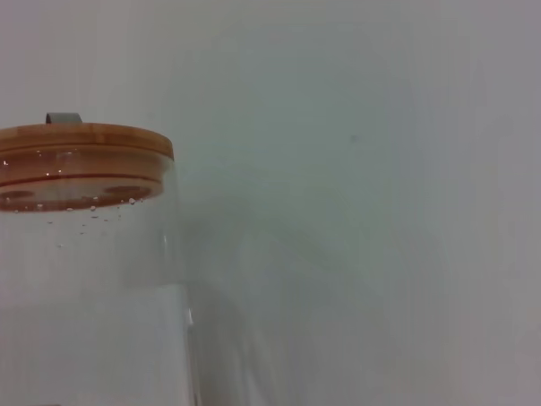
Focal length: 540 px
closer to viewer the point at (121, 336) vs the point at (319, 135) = point at (121, 336)
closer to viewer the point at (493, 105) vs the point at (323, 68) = point at (493, 105)
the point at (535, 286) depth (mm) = 357
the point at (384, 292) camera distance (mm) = 409
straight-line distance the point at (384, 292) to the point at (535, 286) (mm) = 103
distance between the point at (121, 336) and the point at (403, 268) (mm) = 204
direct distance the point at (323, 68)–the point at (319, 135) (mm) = 54
